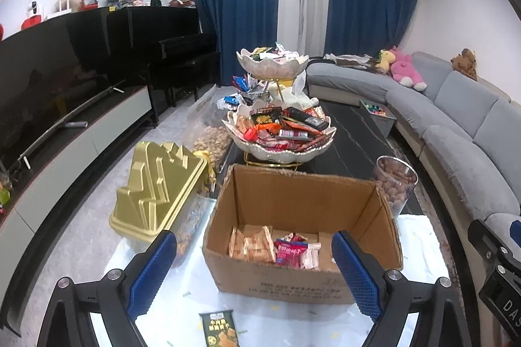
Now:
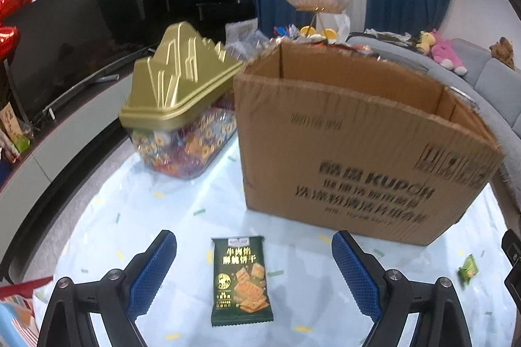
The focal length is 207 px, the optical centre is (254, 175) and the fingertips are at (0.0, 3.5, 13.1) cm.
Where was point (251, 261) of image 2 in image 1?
[226, 327]
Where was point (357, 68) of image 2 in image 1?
[298, 183]
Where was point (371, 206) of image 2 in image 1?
[299, 295]
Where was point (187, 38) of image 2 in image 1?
[155, 158]
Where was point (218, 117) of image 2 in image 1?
[188, 218]
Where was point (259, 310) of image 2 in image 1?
out of view
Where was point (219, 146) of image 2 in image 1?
[192, 237]
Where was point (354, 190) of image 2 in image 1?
[285, 290]
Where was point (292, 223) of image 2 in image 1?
[250, 298]
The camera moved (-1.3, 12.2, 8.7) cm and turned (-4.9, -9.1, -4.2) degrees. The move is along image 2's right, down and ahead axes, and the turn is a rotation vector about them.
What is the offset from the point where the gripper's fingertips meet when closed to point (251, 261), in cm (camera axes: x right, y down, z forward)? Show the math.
Same point in image 1: (226, 327)
Lens distortion: too large to triangulate
Estimated depth: about 17.7 cm
Right of the camera: about -0.3 cm
Down from the camera: about 7.8 cm
Offset = (right, down, depth) - fingertips = (-0.3, 7.8, 17.7) - (0.0, 3.5, 13.1) = (-0.3, 4.3, 4.6) cm
Would the fingertips close on that exact spot? no
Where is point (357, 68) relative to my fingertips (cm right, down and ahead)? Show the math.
Same point in image 1: (298, 183)
Lens distortion: too large to triangulate
Estimated depth: about 20.1 cm
Right of the camera: about 12.4 cm
Down from the camera: about -12.8 cm
Offset = (right, down, depth) - fingertips = (12.4, -12.8, 20.1) - (0.0, 3.5, 13.1) = (12.4, -16.3, 7.0) cm
Would the fingertips close on that exact spot? no
